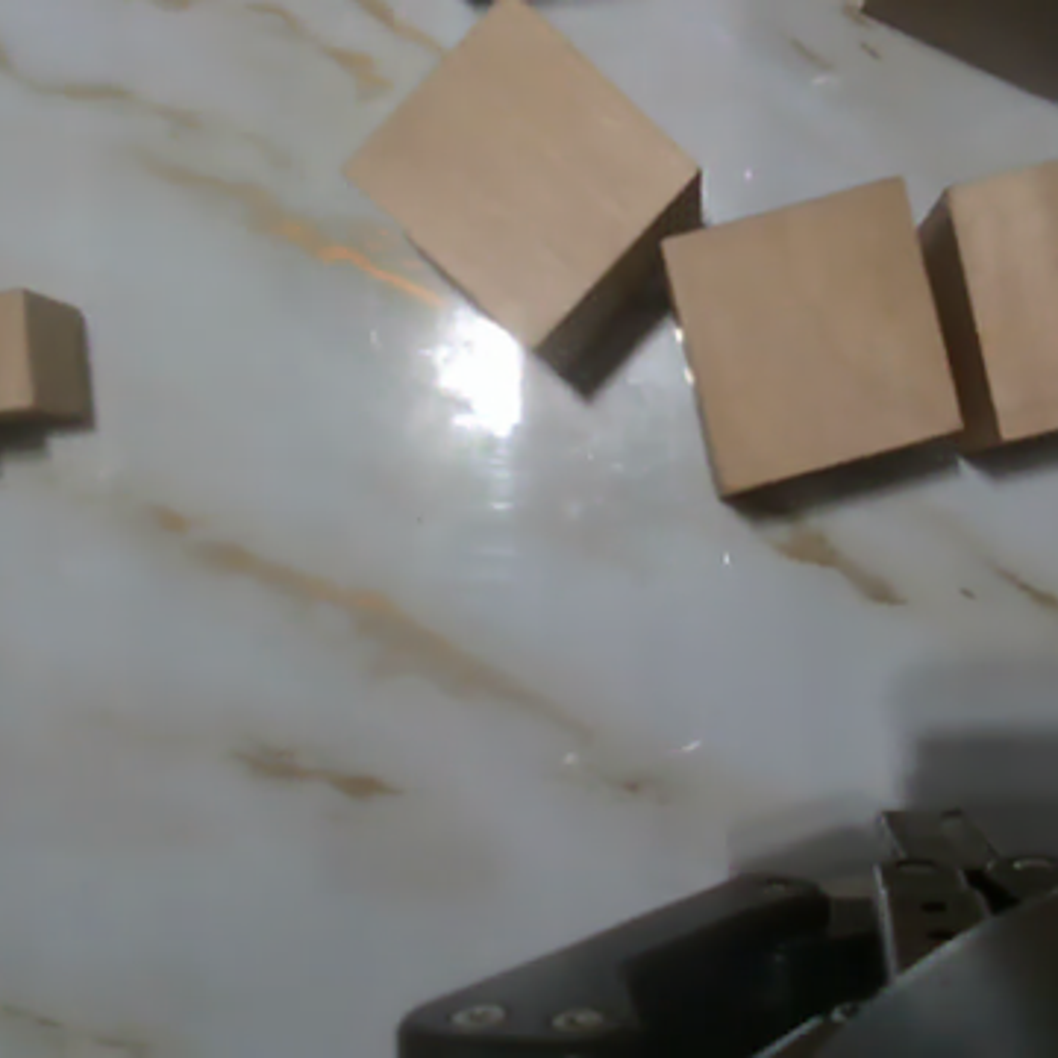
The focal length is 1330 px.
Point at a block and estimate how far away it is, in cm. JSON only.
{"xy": [794, 280], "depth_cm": 30.5}
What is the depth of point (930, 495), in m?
0.363
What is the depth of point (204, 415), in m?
0.362
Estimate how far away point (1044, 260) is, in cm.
30.6
